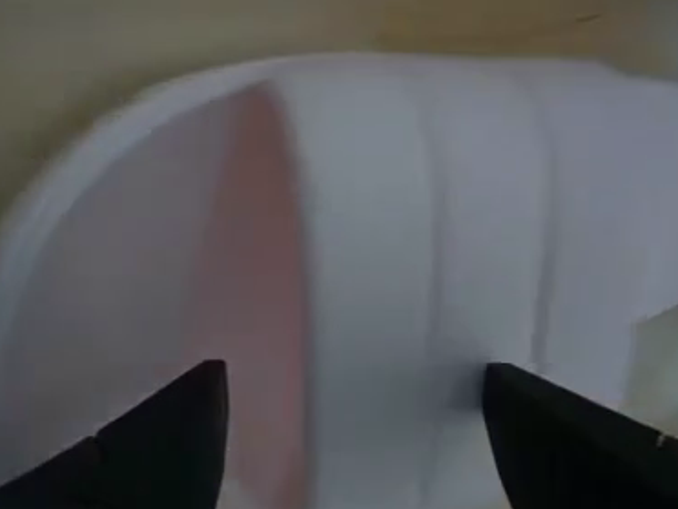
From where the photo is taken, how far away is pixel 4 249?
4.14 inches

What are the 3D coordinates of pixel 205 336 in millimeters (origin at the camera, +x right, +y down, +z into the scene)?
(-30, 18, 131)

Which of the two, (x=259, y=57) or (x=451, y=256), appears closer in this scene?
(x=451, y=256)

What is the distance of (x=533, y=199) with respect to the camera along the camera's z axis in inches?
4.39

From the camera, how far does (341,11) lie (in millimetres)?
141

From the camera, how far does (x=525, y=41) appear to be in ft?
0.604

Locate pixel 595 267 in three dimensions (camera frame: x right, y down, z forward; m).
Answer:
(0.052, 0.003, 0.124)

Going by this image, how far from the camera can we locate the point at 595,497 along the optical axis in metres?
0.073

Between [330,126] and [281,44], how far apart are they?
0.046m

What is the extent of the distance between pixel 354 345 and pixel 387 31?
8.8 centimetres

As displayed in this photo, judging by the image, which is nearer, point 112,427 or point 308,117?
point 112,427

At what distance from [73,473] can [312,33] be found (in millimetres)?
108

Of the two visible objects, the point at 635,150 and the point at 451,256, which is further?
the point at 635,150

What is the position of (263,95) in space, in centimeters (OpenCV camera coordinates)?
(-1.3, -2.8, 10.4)

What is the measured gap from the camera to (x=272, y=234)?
0.398ft

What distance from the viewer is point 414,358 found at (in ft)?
0.342

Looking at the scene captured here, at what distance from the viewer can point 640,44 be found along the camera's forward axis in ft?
0.732

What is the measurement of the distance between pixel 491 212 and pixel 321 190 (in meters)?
0.032

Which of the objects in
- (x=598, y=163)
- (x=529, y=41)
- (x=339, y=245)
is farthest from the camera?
(x=529, y=41)

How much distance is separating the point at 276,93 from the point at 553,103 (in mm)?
58

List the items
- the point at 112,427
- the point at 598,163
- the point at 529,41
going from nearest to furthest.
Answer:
the point at 112,427
the point at 598,163
the point at 529,41

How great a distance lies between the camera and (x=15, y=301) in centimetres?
10.7

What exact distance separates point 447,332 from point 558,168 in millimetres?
39
